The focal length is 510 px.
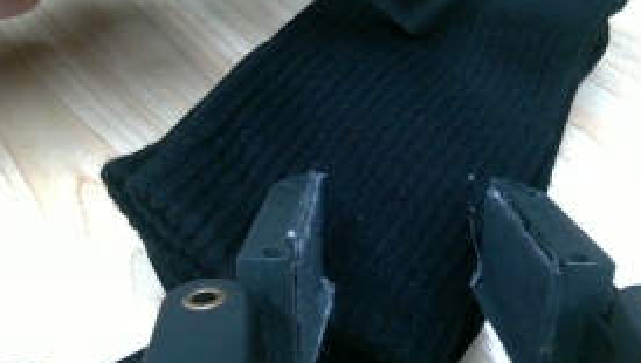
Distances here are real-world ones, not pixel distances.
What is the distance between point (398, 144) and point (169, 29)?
10.7cm

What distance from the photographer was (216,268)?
9.9 cm

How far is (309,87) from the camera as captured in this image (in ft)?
0.396

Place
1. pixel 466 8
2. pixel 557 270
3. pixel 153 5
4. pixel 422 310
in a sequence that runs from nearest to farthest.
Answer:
pixel 557 270, pixel 422 310, pixel 466 8, pixel 153 5

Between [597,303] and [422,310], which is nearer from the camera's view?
[597,303]

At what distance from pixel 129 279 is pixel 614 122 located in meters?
0.137

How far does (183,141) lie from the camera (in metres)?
0.107

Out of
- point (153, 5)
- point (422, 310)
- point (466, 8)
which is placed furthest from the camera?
point (153, 5)

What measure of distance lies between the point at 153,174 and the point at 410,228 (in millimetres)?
52

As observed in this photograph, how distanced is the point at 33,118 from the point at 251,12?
77 millimetres

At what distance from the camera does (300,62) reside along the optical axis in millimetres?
126

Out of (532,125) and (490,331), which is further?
(532,125)

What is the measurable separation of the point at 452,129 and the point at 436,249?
0.031 m

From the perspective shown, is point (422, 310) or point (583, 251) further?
point (422, 310)

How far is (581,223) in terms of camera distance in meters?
0.122

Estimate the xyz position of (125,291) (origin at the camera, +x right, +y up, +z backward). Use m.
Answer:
(-0.047, -0.027, -0.126)

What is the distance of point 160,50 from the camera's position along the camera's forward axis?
0.175m

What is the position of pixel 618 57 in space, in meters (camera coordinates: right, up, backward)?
(0.094, 0.039, -0.153)

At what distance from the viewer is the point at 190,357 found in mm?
58

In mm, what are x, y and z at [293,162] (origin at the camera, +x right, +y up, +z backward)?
(-5, 4, -108)

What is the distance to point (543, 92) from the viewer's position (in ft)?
0.404

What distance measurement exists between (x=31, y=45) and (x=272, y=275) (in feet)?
0.513

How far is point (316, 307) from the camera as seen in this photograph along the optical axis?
0.274 ft
